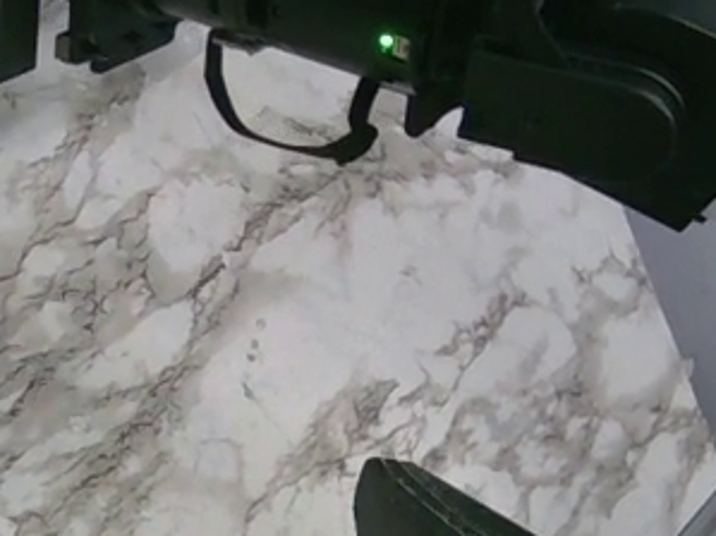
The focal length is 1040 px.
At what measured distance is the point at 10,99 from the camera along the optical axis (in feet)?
1.444

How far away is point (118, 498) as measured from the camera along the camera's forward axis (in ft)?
1.428

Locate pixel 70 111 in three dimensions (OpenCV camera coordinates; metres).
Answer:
(-0.131, -0.072, 0.464)

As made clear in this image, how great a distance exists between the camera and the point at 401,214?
0.624 m

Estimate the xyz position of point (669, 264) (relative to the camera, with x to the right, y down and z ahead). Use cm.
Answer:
(22.1, 0.0, 84.4)

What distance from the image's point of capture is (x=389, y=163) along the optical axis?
62.6 cm

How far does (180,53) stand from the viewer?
0.523m

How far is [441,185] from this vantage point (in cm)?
65.8

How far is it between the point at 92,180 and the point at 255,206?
0.100 metres

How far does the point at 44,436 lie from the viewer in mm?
415

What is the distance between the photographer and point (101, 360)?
1.463 feet

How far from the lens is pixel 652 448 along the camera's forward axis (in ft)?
2.530

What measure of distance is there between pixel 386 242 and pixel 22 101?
236 mm

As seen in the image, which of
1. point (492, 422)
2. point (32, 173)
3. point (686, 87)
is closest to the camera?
point (686, 87)

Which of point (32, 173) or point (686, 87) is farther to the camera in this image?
point (32, 173)

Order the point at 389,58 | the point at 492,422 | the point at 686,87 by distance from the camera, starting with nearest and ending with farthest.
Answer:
the point at 686,87, the point at 389,58, the point at 492,422

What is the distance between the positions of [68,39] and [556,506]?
452 mm

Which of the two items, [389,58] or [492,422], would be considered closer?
[389,58]

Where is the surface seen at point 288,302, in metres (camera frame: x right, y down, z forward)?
(-0.037, 0.018, 0.539)

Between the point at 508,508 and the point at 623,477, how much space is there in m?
0.131

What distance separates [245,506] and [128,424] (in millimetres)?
76

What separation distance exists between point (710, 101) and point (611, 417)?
1.561 feet
